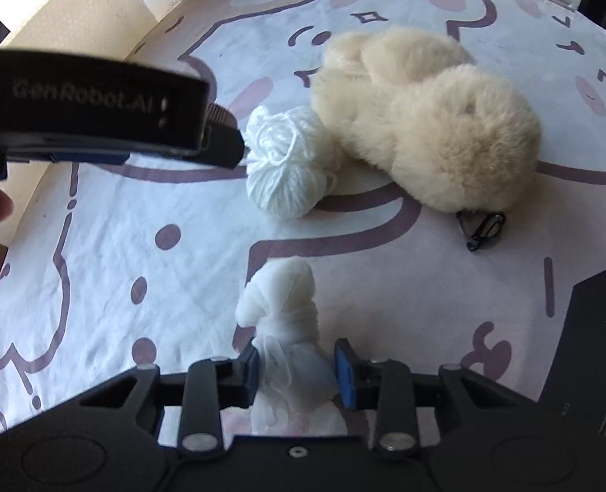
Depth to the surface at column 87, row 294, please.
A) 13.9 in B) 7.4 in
B) 7.4 in

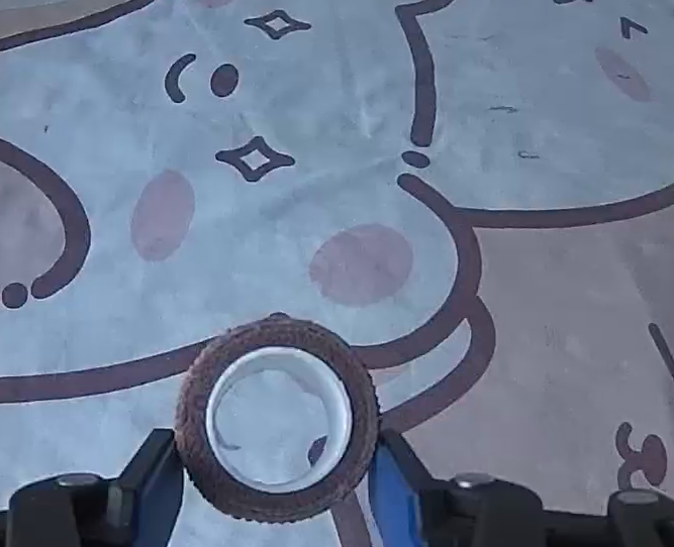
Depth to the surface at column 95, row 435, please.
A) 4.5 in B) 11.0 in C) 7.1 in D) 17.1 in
B) 11.0 in

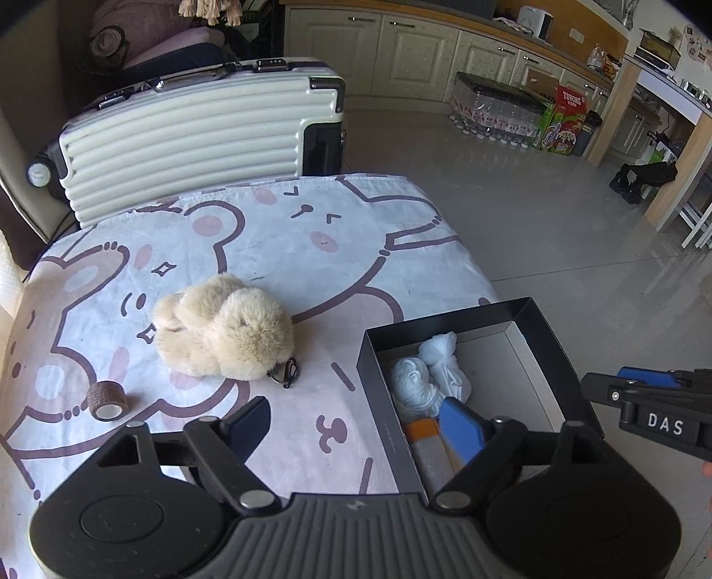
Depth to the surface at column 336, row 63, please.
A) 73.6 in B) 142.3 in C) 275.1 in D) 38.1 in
D) 38.1 in

